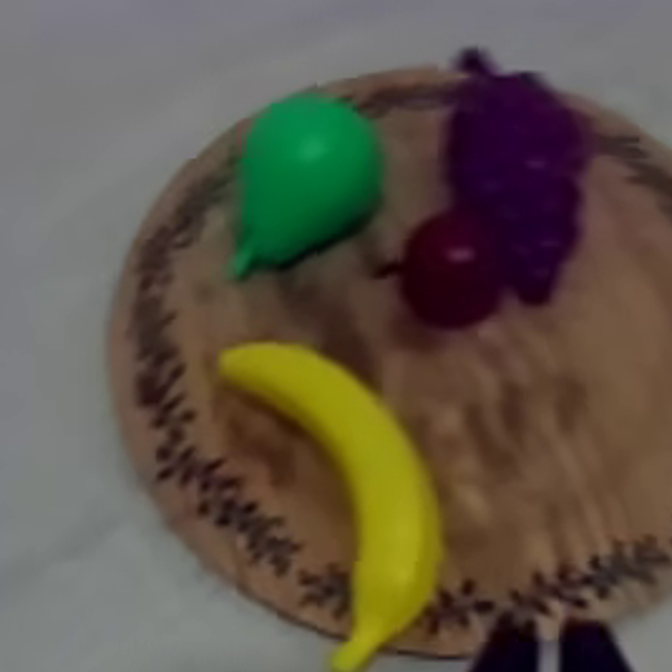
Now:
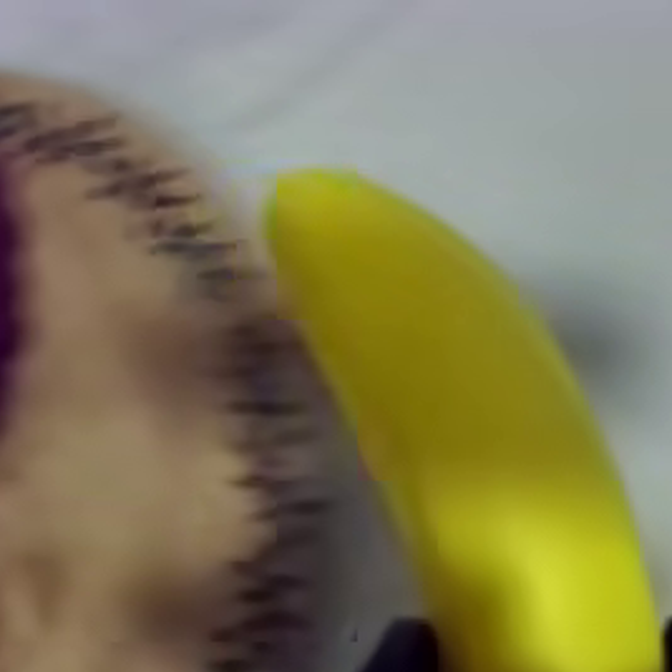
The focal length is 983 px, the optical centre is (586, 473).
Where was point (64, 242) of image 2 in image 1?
[610, 202]
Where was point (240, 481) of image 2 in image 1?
out of view
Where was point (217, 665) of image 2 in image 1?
out of view
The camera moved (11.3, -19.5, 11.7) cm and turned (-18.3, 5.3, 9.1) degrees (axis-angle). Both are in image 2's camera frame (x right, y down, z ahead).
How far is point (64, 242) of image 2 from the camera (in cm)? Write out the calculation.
Same point in image 1: (610, 202)
Lens distortion: too large to triangulate
Depth by eye ≈ 28.8 cm
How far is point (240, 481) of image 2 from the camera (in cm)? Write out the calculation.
Same point in image 1: out of view, so can't triangulate
Depth by eye ≈ 29.3 cm
